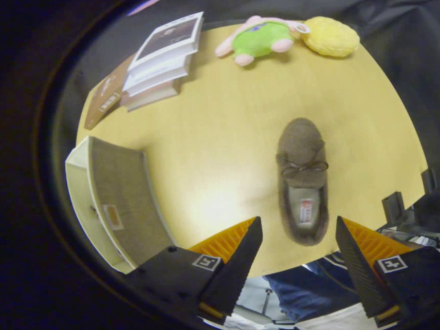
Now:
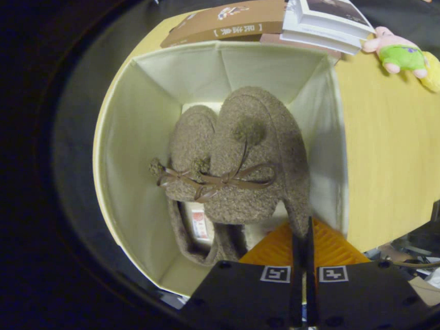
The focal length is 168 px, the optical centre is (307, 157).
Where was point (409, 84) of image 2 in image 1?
[291, 63]
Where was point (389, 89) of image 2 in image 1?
[253, 82]
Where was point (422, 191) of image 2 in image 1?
[344, 196]
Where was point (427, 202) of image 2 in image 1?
[366, 206]
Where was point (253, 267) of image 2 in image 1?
on the gripper
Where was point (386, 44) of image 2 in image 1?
[233, 37]
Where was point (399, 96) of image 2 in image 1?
[270, 85]
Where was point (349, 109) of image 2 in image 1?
[194, 131]
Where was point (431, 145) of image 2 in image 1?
[344, 127]
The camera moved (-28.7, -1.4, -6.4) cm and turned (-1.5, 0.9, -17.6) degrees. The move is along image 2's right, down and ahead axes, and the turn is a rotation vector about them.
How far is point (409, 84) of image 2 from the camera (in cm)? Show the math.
Match in image 1: (291, 63)
Lens distortion: too large to triangulate
Estimated depth ≈ 42.5 cm
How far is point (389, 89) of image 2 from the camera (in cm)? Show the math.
Match in image 1: (253, 82)
Lens distortion: too large to triangulate
Estimated depth ≈ 38.7 cm
